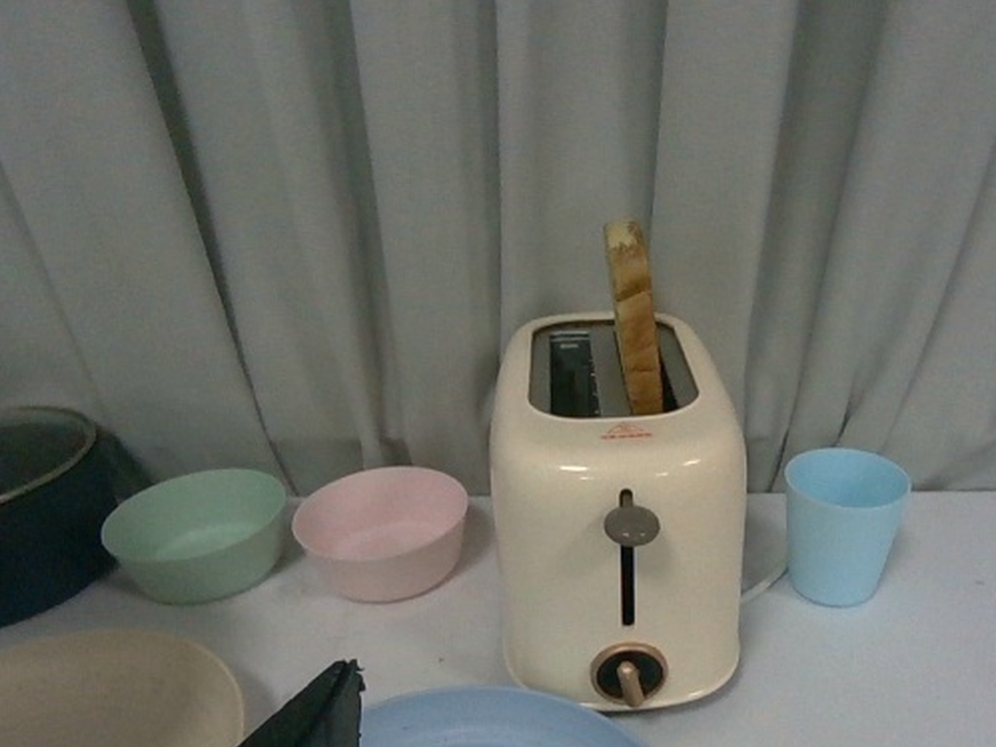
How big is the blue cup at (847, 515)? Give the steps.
Actual size ≈ 10.2 cm
Edge pixels: (847, 448), (847, 606)
Size in pixels = 606 - 448 = 158 px
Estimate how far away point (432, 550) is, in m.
0.510
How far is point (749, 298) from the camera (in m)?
0.507
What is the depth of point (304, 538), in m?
0.521
